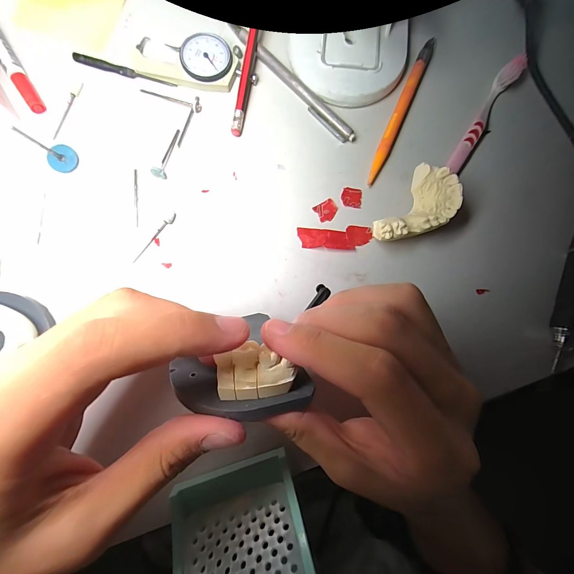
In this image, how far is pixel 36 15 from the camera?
0.213m

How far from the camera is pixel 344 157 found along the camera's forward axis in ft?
0.727

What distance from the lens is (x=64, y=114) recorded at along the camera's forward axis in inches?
8.21

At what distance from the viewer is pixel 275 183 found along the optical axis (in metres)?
0.216

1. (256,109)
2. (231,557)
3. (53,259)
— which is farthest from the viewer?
(256,109)

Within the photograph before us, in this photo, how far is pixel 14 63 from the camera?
0.663 feet

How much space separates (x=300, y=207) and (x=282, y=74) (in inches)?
4.25

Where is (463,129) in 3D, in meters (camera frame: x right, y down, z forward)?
(0.141, -0.126, 0.224)

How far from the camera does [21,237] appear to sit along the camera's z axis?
194 millimetres

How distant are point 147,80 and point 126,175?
7.8cm

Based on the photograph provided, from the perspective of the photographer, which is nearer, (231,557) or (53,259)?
(231,557)

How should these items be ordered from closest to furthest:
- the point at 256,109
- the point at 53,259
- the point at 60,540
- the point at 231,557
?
the point at 60,540 → the point at 231,557 → the point at 53,259 → the point at 256,109

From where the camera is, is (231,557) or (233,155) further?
(233,155)

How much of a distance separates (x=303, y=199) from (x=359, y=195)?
1.76 inches

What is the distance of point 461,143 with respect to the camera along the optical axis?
222mm

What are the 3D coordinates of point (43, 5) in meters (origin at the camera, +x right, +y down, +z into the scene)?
(-0.187, -0.217, 0.216)

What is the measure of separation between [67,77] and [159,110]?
71mm

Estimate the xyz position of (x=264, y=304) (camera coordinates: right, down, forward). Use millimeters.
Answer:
(-16, 13, 205)

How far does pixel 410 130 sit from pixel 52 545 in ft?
1.012

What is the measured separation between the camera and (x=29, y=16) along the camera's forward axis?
0.697 feet

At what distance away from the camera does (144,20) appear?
0.219 meters

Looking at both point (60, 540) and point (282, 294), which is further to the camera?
point (282, 294)

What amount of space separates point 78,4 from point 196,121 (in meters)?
0.130
